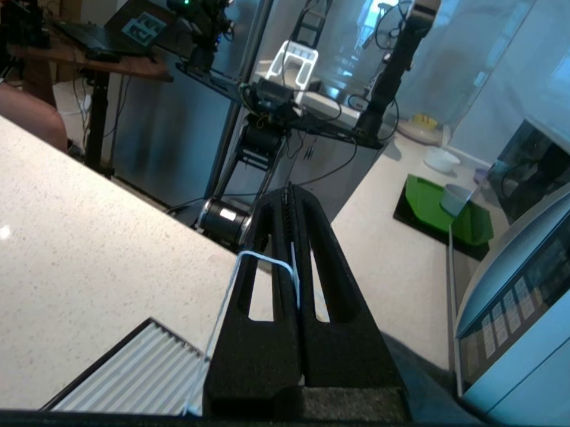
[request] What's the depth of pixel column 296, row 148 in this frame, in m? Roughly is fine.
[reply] Maybe 1.48 m.
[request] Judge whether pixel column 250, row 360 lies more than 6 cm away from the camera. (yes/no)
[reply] Yes
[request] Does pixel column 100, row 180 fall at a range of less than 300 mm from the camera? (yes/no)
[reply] No
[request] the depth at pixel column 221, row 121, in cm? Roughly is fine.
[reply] That's 163 cm.
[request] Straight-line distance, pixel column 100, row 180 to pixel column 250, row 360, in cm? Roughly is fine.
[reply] 58 cm or so.
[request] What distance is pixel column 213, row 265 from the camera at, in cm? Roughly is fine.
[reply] It's 50 cm away.
